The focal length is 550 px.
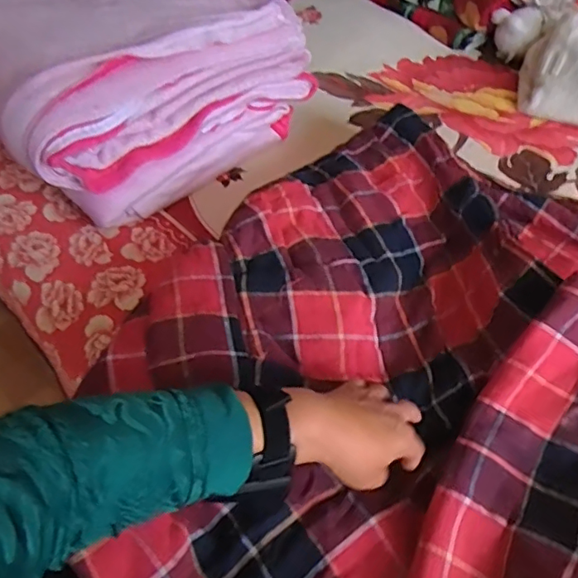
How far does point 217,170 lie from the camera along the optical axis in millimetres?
860

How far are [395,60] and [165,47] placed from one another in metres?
0.60

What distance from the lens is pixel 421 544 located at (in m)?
0.48

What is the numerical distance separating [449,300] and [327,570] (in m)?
0.33

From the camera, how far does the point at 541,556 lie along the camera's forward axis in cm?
46.4

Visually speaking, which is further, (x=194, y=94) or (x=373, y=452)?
(x=194, y=94)

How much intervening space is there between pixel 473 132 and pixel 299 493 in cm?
71.2

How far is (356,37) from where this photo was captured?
1.20 m

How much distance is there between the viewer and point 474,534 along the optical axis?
1.593 ft

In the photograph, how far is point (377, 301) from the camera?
0.63m

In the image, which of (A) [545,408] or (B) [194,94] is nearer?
(A) [545,408]

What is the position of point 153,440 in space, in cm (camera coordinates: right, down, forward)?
(-8.5, 9.5, 35.3)

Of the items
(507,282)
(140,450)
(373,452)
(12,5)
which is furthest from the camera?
(12,5)

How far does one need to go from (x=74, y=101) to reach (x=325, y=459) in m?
0.52

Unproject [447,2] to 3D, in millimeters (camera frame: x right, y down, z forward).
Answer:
(341, -618, 1166)

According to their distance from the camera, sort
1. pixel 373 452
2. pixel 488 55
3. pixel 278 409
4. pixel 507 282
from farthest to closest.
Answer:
1. pixel 488 55
2. pixel 507 282
3. pixel 373 452
4. pixel 278 409

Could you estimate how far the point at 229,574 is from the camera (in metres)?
0.51

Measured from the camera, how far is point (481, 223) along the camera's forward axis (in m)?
0.69

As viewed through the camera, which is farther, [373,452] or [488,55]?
[488,55]

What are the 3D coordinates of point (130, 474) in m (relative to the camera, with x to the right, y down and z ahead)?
(-0.097, 0.113, 0.342)

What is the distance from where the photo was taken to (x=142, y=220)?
806mm

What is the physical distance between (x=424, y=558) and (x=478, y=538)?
52 mm

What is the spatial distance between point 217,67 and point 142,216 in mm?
235
